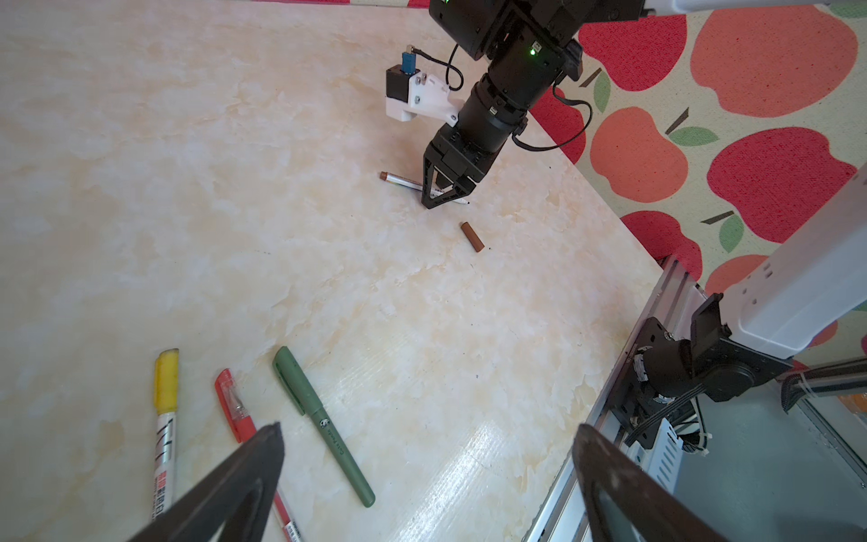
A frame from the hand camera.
**Say whether the arm needs to shift left or right to align with the green pen at (290, 373).**
Pretty sure it's left.

**Is the white pen at (389, 177) on the gripper's right or left side?**
My answer: left.

**Camera-to-white pen at (389, 177) range?**
I'd estimate 0.395 meters.

